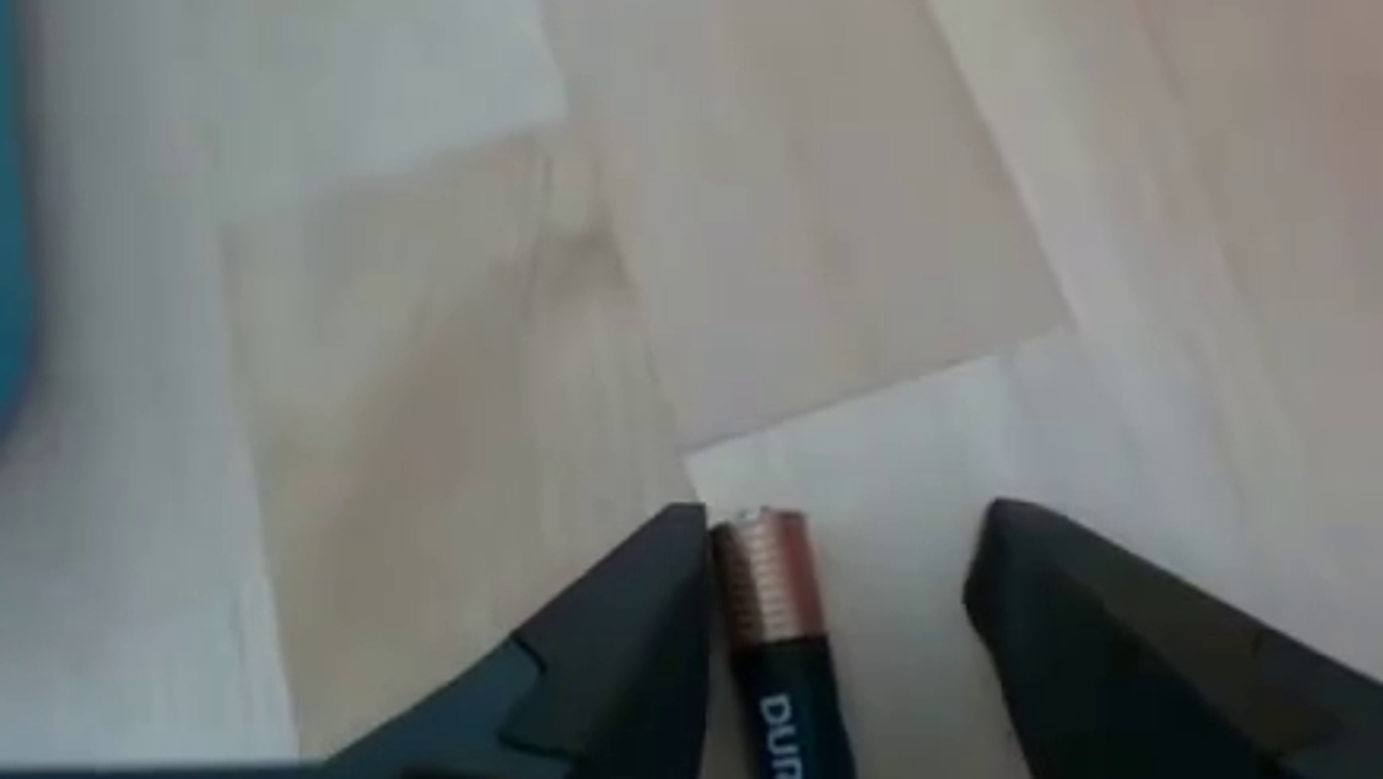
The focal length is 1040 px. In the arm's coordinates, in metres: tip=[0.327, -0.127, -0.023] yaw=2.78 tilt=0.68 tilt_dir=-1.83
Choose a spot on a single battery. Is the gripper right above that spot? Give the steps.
Single battery: pixel (780, 723)
Going straight down, the gripper lands at: (854, 564)
Offset right in the picture ≈ -0.007 m
Offset up in the picture ≈ -0.016 m
Picture right, in the arm's axes = (cos(yaw), sin(yaw)) = (cos(2.78), sin(2.78)) = (-0.935, 0.354)
Picture up, in the arm's axes = (-sin(yaw), cos(yaw)) = (-0.354, -0.935)
Move = offset right · picture right + offset up · picture up = -0.007 · (-0.935, 0.354) + (-0.016) · (-0.354, -0.935) = (0.012, 0.012) m
Goal = tip + move = (0.327, -0.127) + (0.012, 0.012) = (0.339, -0.115) m
Length of the move = √(0.012² + 0.012²) = 0.017 m
Lined up (within 0.02 m)? 0.017 < 0.02, so yes
